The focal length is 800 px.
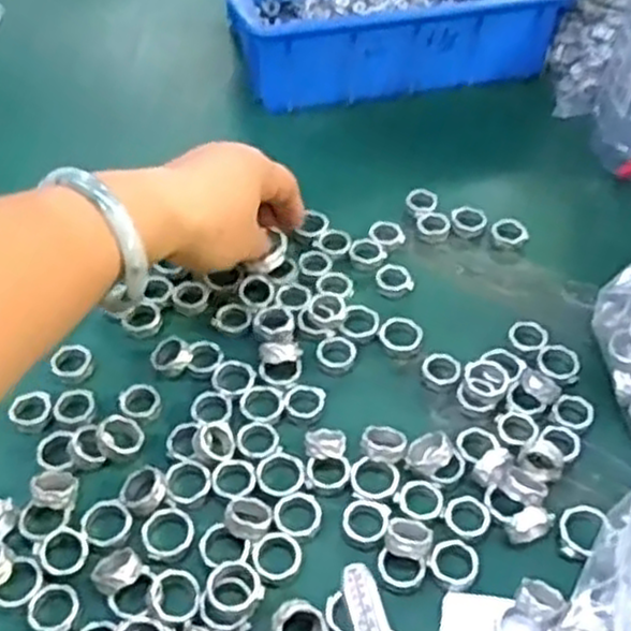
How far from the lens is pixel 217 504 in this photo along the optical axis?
373 mm

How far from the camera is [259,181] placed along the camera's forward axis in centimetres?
41.5

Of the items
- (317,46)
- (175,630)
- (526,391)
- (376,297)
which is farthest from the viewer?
(317,46)

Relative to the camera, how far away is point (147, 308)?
447mm

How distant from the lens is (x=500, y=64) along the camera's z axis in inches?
23.40

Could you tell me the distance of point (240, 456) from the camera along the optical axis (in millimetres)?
388

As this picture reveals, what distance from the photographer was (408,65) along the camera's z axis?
58.1cm

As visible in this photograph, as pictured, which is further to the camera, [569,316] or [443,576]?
[569,316]

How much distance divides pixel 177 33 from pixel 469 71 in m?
0.253

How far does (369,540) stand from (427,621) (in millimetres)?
42

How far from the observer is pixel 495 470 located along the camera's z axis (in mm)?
373

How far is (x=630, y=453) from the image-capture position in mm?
397

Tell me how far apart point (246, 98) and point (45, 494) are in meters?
0.338

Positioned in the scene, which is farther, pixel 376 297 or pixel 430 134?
pixel 430 134

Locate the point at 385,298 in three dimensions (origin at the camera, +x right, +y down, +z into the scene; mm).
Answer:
(40, -10, 460)

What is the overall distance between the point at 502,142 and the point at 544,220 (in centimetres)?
7.5

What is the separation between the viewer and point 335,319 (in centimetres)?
44.0

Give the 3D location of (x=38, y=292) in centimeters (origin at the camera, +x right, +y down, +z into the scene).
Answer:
(-9.9, -0.8, 28.8)

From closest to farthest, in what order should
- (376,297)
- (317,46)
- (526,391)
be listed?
(526,391), (376,297), (317,46)

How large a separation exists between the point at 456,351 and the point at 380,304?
52 mm

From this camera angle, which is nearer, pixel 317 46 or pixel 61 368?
pixel 61 368

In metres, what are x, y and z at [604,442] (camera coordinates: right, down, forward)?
(0.145, 0.064, 0.403)

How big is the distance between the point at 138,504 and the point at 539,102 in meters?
0.414
